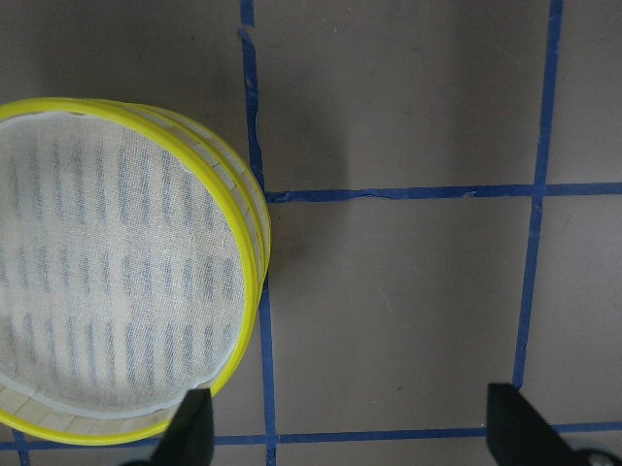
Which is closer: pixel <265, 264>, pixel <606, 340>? pixel <265, 264>
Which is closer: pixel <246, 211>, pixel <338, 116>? pixel <246, 211>
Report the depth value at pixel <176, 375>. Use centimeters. 32.0
